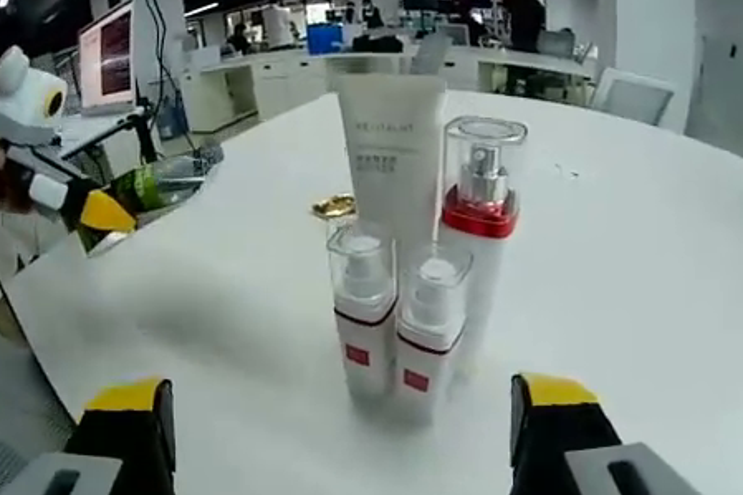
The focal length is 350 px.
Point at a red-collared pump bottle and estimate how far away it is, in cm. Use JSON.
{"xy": [363, 244], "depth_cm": 16.2}
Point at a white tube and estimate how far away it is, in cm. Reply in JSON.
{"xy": [391, 111], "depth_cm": 16.9}
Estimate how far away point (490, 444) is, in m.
0.17
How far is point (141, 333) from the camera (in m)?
0.28
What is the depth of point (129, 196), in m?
0.25
